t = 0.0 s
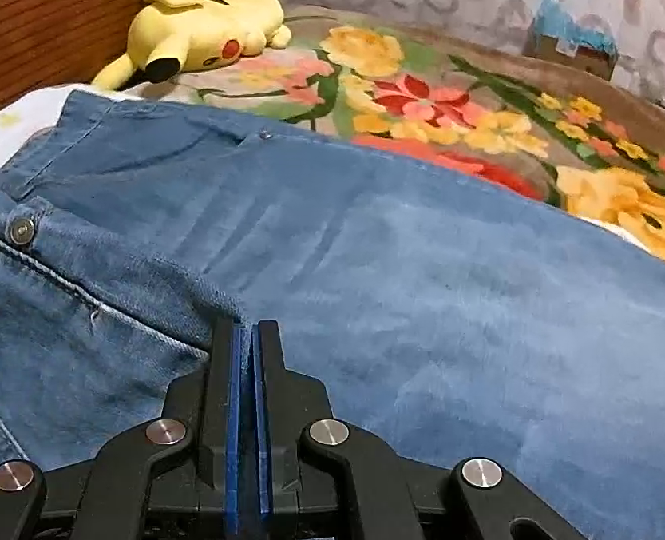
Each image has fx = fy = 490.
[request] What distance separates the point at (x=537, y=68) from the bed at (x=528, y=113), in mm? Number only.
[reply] 242
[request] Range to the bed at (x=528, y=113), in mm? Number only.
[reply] 985
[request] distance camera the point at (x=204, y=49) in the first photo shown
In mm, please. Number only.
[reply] 909
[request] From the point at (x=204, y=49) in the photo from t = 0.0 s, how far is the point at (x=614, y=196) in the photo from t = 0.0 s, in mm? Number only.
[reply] 825
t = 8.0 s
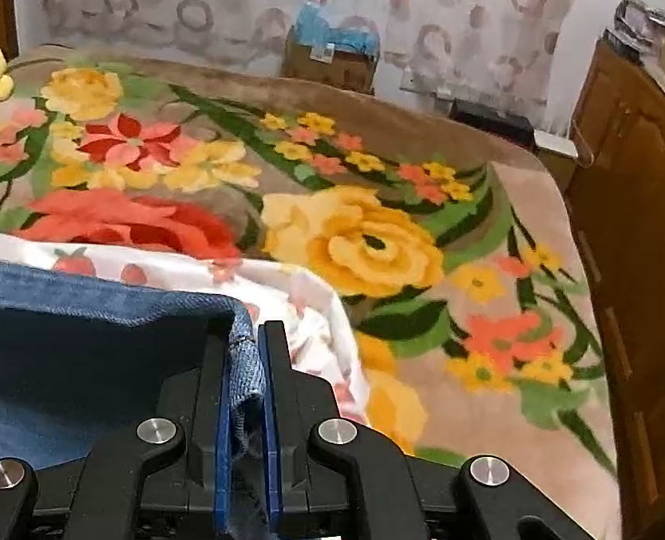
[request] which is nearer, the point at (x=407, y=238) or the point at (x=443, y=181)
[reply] point at (x=407, y=238)
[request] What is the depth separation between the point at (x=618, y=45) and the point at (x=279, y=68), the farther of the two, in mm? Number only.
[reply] 374
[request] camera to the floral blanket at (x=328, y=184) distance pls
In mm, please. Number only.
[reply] 968
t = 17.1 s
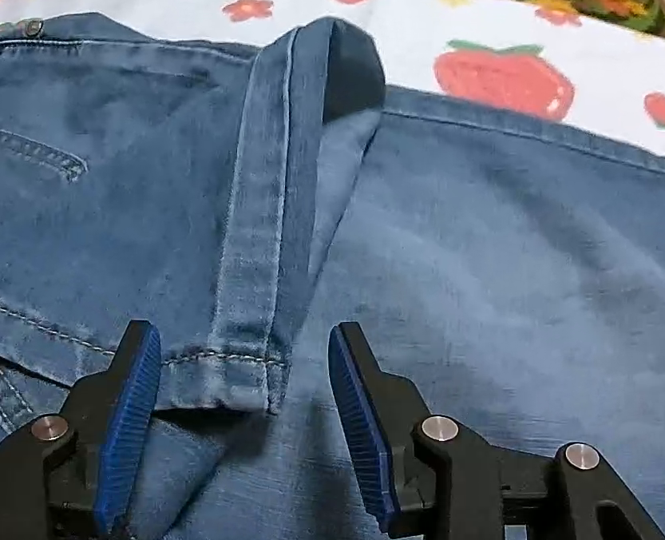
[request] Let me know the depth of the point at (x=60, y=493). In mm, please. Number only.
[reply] 66
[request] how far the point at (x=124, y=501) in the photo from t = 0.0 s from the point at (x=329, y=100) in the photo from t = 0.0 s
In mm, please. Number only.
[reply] 917
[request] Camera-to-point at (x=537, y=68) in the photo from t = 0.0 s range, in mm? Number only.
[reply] 1128
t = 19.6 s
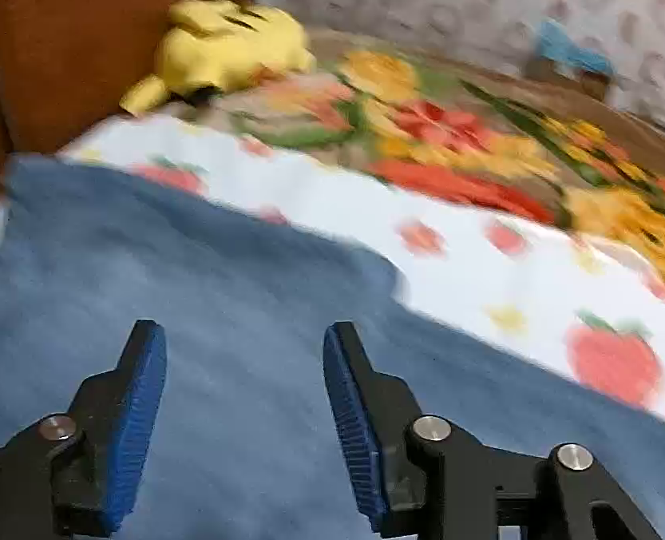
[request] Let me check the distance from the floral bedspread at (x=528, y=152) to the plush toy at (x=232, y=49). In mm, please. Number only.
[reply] 679
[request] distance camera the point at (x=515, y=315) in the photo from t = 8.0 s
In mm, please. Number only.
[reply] 807
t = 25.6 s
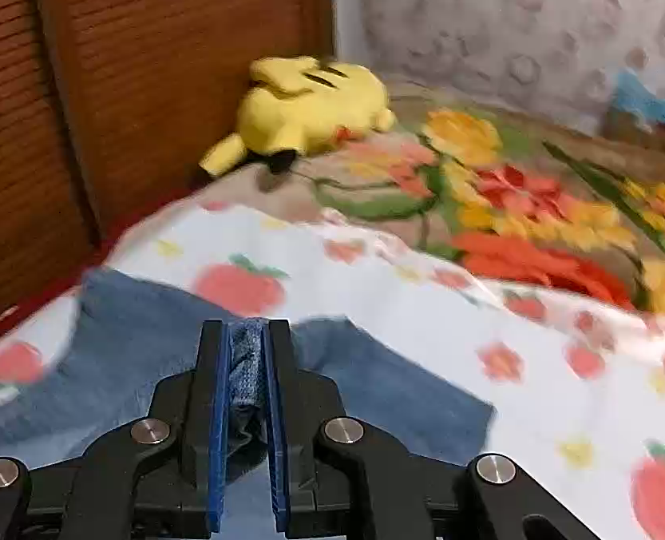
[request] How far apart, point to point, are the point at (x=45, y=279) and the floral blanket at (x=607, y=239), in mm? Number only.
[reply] 1114
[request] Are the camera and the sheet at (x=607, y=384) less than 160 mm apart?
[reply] nope
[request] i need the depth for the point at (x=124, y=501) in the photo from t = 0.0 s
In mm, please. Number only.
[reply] 66
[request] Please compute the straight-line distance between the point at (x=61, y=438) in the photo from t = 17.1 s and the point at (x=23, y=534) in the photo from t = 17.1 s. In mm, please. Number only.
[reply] 21
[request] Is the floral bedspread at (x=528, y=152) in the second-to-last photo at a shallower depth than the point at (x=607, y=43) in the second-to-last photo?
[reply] yep
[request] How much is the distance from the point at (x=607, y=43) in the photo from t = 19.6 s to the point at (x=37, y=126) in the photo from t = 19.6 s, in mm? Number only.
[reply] 1897
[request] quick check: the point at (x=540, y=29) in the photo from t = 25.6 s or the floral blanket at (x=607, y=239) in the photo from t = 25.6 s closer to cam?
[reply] floral blanket at (x=607, y=239) in the photo from t = 25.6 s
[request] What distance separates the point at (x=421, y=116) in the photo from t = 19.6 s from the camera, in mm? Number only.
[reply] 1097
